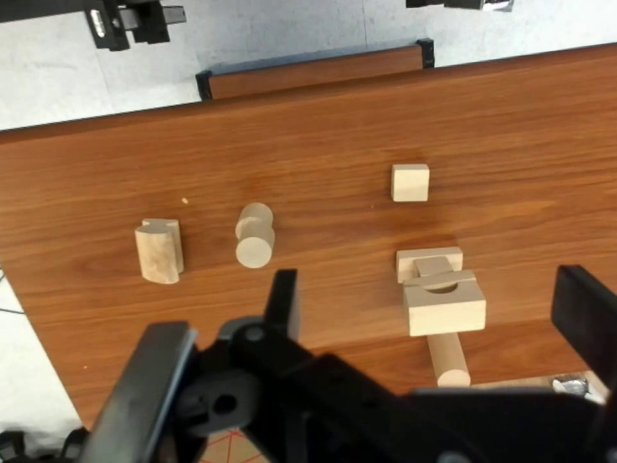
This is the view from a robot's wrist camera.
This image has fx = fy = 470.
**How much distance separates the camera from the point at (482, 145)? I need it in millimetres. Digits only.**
399

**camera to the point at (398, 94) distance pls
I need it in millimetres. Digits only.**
384

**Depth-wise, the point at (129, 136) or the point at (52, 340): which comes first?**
point at (129, 136)

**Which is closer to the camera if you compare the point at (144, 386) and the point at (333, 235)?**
point at (144, 386)

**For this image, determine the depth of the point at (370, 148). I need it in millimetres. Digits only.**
405

